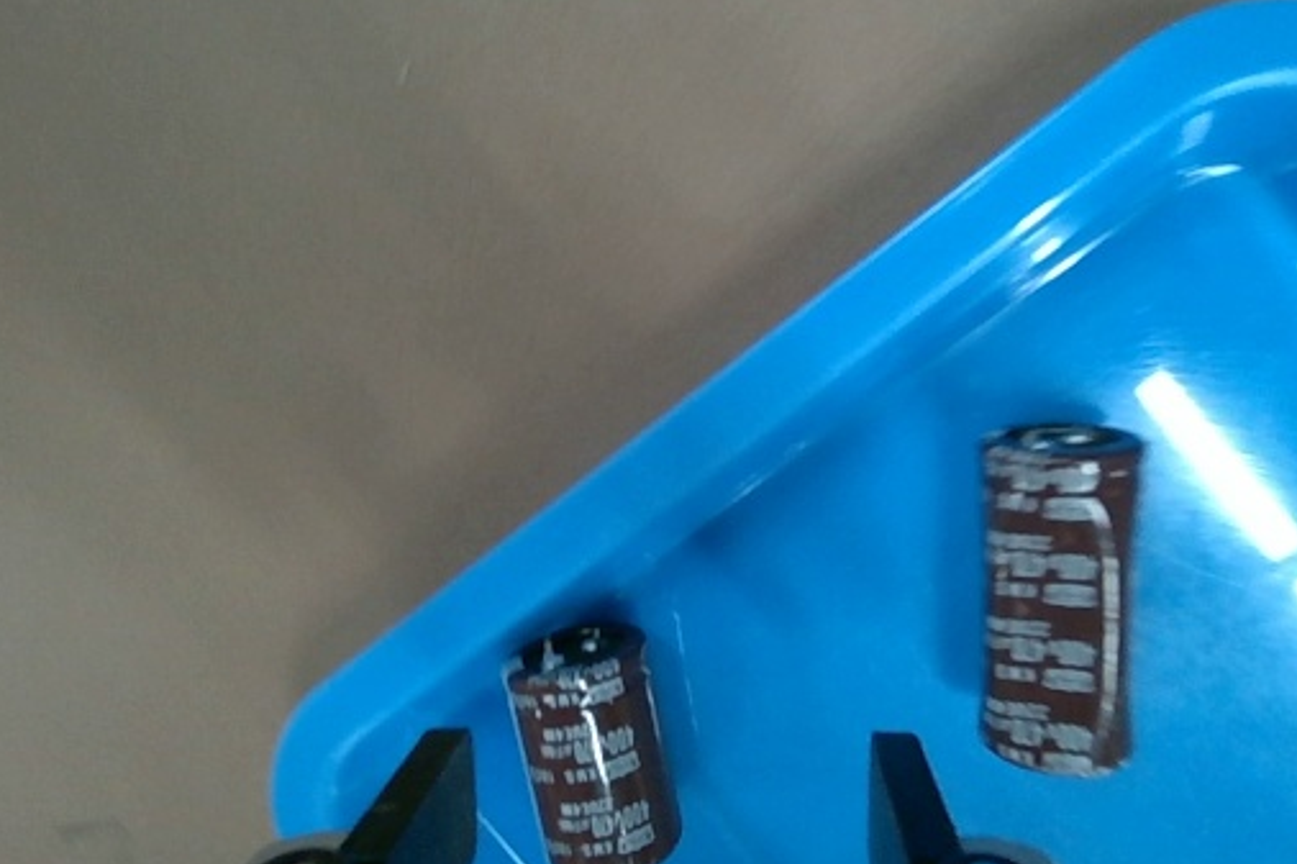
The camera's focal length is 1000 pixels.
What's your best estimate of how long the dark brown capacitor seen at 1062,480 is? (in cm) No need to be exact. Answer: Roughly 6 centimetres at its longest.
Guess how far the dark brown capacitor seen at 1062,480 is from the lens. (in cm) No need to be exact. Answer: Its depth is about 17 centimetres.
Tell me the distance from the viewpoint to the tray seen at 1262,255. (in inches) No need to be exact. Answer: Looks like 7 inches.
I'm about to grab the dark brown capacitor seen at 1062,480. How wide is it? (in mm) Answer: Just about 24 millimetres.
